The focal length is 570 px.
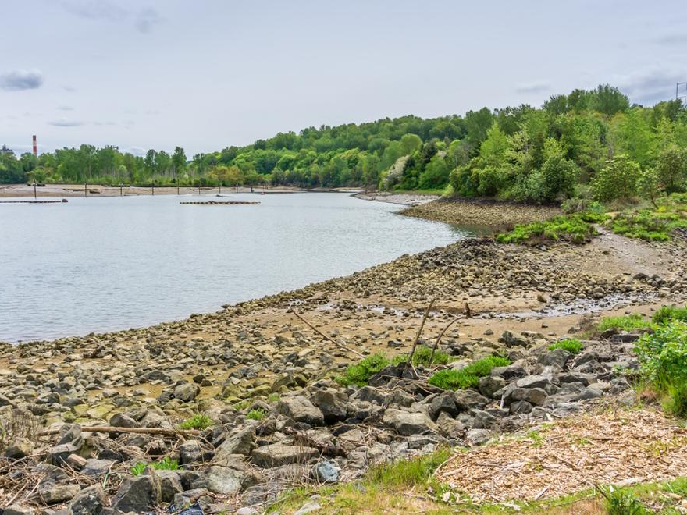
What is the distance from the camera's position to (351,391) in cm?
983

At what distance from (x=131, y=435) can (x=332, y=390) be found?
9.54 feet

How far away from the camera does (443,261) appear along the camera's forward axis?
28802 millimetres

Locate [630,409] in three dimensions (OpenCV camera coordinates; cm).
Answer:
(346, 183, 686)

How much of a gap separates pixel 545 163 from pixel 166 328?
200ft

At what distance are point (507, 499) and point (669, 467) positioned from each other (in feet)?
5.36

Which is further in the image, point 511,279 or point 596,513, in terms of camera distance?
point 511,279

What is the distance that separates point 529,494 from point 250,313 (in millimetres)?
17567

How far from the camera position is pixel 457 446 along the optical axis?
21.5 feet

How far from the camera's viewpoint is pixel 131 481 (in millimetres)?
5464

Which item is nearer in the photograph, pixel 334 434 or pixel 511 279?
pixel 334 434

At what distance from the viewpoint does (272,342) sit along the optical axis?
1613 cm

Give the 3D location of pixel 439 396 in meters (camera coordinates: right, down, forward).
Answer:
(1.47, 2.14, 8.76)

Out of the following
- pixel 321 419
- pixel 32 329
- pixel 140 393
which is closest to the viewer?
pixel 321 419

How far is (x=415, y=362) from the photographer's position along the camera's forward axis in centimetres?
1118

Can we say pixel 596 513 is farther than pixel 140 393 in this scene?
No

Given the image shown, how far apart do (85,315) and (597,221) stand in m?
31.8

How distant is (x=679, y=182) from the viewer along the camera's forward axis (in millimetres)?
56077

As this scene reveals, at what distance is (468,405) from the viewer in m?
8.28

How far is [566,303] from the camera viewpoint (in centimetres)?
2105

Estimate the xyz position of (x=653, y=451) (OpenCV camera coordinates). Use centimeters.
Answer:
(309, 194, 567)

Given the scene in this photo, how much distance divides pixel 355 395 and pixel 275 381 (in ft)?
8.25

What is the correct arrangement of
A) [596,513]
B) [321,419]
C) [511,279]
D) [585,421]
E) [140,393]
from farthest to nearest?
[511,279] → [140,393] → [321,419] → [585,421] → [596,513]
